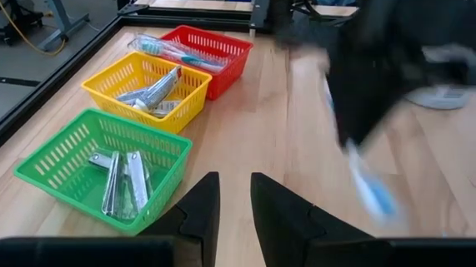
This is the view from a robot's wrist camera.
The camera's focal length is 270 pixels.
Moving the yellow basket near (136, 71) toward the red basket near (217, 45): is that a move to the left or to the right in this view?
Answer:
right
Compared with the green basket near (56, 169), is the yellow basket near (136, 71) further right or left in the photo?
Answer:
right
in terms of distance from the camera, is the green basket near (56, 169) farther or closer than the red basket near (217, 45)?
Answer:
closer
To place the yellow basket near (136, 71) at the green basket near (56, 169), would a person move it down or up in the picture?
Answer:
down
